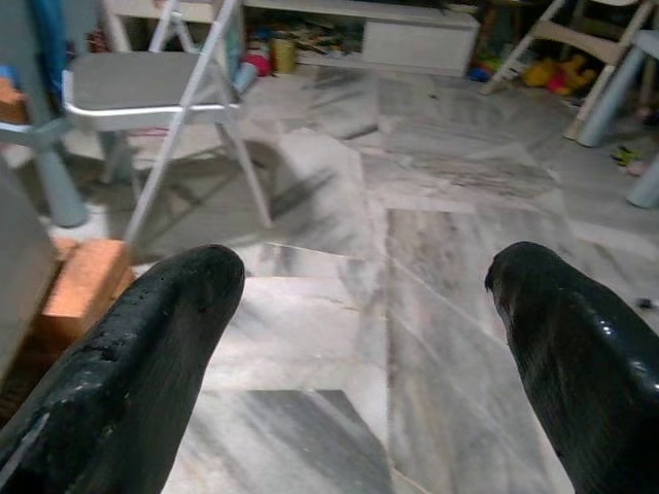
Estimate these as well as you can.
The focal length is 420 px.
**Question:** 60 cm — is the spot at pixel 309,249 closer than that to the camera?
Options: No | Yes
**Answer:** No

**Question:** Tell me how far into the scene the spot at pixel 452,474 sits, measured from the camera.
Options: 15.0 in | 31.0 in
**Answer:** 31.0 in

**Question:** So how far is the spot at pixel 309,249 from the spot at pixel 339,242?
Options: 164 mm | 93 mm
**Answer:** 93 mm

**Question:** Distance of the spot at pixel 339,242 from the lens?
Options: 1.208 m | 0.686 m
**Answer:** 1.208 m

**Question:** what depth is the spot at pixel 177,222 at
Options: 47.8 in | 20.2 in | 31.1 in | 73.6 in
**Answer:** 47.8 in

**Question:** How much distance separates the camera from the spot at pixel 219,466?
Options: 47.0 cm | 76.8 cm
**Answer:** 76.8 cm

